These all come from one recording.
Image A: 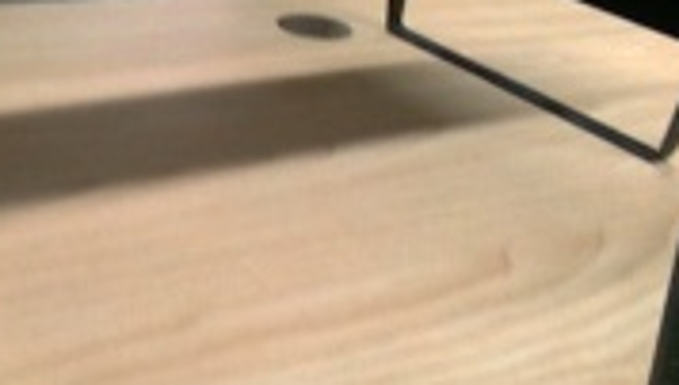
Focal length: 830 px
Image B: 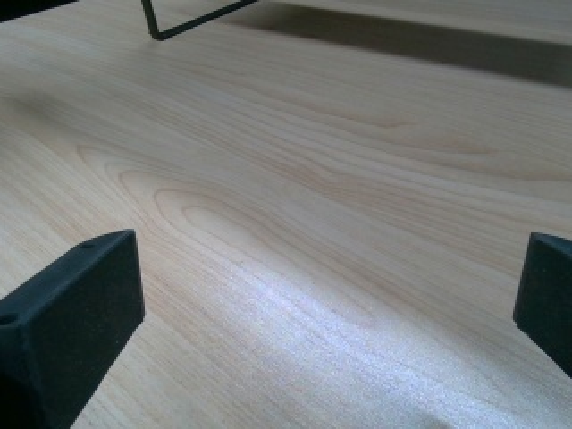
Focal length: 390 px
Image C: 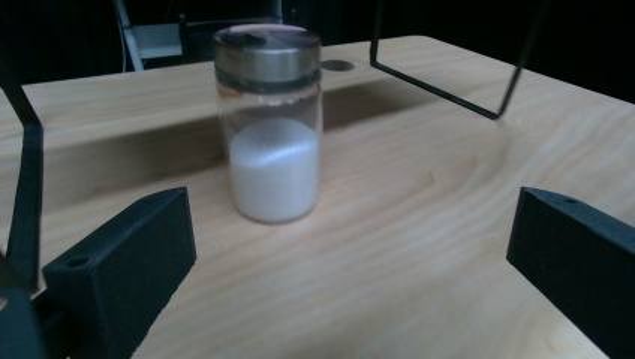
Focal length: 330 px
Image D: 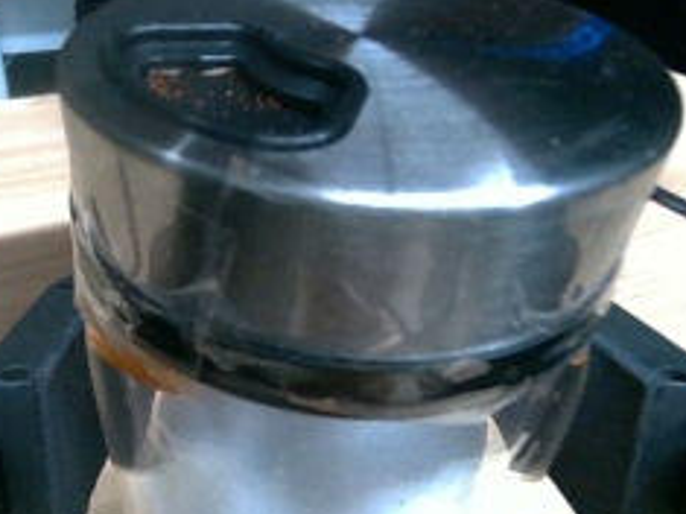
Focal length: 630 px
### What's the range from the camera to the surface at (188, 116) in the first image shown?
That's 0.440 m.

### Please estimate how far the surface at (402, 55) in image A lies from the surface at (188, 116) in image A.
Somewhere around 0.205 m.

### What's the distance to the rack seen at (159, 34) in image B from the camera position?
0.503 m.

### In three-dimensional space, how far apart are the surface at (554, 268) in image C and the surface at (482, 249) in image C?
~0.178 m

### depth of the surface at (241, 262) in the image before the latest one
0.218 m or so.

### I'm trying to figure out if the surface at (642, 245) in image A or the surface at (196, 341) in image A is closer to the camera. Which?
The surface at (196, 341) in image A is the nearer one.

